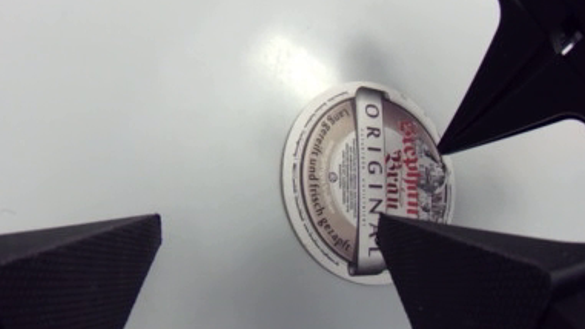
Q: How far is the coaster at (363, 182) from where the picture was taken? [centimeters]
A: 16.9 cm
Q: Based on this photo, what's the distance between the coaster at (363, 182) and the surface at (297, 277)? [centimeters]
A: 5.6 cm
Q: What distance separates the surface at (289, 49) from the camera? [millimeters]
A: 171 mm
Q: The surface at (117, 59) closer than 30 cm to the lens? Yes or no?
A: Yes
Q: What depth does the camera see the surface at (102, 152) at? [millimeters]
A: 132 mm
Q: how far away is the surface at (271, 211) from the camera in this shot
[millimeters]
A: 152 mm
